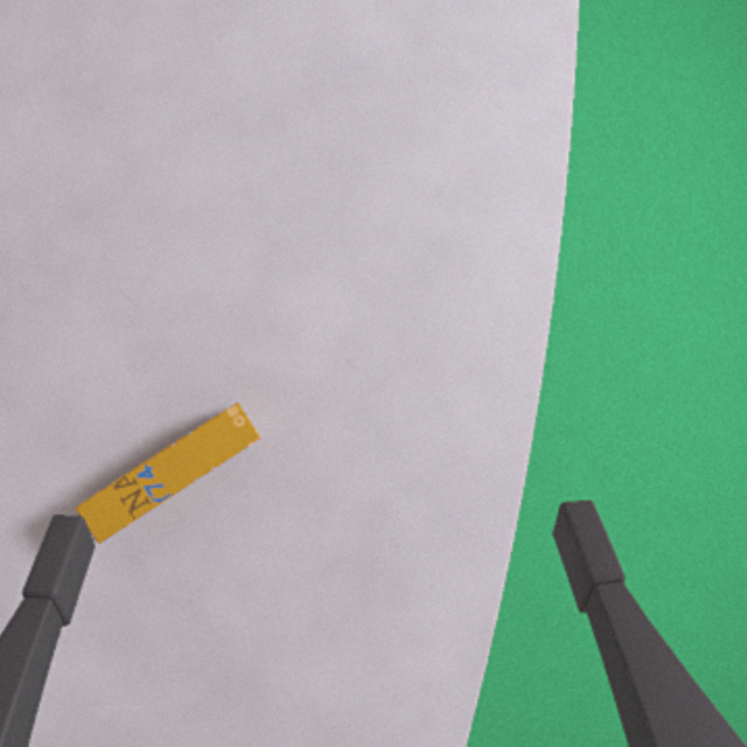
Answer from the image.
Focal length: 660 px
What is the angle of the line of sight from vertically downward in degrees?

About 17 deg.

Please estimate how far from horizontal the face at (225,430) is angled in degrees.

About 0 deg.

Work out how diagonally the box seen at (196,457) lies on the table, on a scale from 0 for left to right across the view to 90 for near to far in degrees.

About 34 deg.

